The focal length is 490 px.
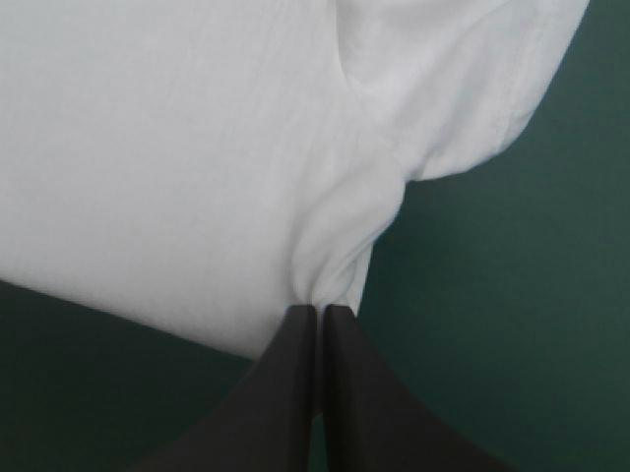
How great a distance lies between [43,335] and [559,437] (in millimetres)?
240

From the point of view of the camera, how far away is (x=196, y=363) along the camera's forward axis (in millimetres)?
227

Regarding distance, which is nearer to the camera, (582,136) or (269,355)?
(269,355)

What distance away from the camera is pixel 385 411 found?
0.075 meters

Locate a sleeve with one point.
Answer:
(472, 109)

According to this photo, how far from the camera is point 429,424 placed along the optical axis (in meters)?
0.072

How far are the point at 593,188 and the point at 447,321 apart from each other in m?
0.081

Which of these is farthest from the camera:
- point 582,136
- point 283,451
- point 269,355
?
point 582,136

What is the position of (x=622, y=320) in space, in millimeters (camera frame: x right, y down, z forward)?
(130, 45, 207)

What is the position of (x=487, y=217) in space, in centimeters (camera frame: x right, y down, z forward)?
(7.4, 0.2, 20.7)

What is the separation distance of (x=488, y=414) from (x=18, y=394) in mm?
222

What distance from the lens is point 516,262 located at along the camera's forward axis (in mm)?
208

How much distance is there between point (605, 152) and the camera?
0.200 metres

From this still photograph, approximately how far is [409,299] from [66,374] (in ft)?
0.544

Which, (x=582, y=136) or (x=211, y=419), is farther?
(x=582, y=136)

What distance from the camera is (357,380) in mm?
85

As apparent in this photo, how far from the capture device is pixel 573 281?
20.7cm

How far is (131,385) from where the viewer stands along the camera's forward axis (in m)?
0.232
